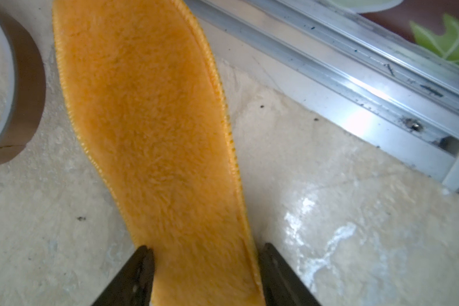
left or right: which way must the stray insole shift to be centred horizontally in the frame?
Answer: Right.
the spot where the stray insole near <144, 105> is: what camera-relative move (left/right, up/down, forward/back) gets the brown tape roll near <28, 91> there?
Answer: Right by 6.3cm, down by 0.9cm and back by 0.7cm.
